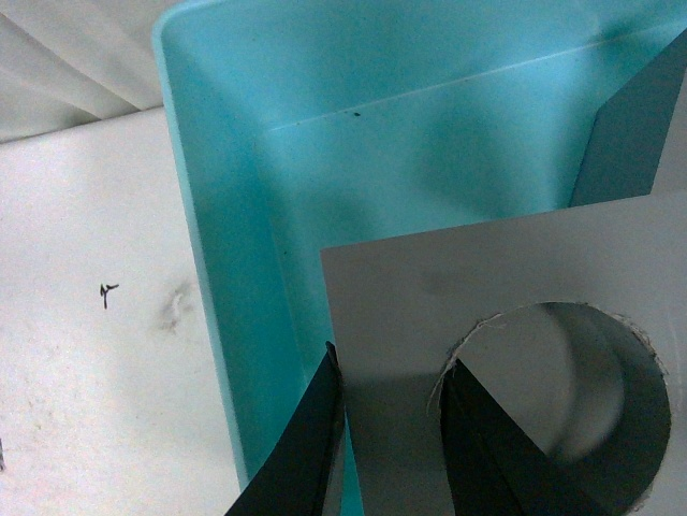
Q1. Would you say the spot at (203, 410) or the spot at (88, 72) is farther from the camera?
A1. The spot at (203, 410).

Q2. Report the depth value at the spot at (139, 227).
A2. About 26.4 cm.

Q3. Judge whether the spot at (446, 123) lies more than 10 cm away from the camera.
A3. Yes.

Q4. how far between the spot at (183, 144) and the spot at (203, 410)
A4. About 15.7 cm.

